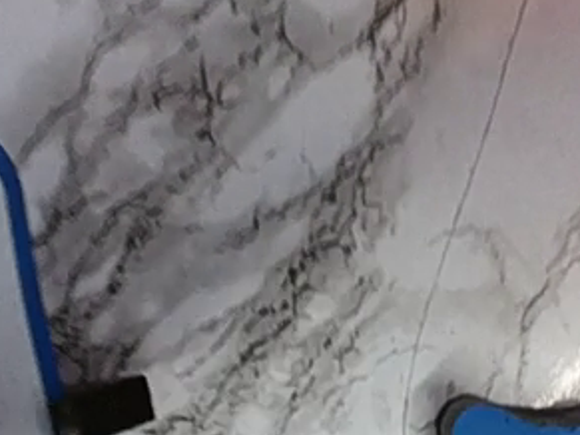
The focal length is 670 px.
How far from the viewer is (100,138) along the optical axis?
0.668 feet

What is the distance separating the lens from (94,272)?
7.82 inches

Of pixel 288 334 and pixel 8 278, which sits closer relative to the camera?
pixel 8 278

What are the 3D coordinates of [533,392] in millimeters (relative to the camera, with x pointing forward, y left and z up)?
(210, -80, -60)

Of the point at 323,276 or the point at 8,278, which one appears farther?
the point at 323,276

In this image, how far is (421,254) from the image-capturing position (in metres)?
0.212

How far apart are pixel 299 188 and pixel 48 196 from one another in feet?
0.257

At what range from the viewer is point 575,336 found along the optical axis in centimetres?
21.5

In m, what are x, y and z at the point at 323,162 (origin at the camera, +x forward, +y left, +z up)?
(0.212, -0.011, 0.017)

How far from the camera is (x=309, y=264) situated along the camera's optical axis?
0.680ft

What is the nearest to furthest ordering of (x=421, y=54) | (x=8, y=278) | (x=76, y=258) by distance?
(x=8, y=278), (x=76, y=258), (x=421, y=54)

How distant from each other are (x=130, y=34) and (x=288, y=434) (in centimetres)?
13.3

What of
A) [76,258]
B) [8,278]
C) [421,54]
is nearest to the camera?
[8,278]

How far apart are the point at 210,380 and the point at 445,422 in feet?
0.236

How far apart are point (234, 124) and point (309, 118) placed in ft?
0.080

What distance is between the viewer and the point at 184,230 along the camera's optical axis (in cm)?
20.3

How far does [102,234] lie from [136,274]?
0.016 m

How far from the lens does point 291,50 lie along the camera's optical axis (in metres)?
0.215

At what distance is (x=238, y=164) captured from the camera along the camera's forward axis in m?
0.208

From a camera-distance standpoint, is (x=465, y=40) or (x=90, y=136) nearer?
(x=90, y=136)

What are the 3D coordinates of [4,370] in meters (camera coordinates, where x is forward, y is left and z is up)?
(0.161, 0.074, -0.039)

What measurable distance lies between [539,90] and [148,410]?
0.167 m

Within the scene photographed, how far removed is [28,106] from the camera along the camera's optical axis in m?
0.202
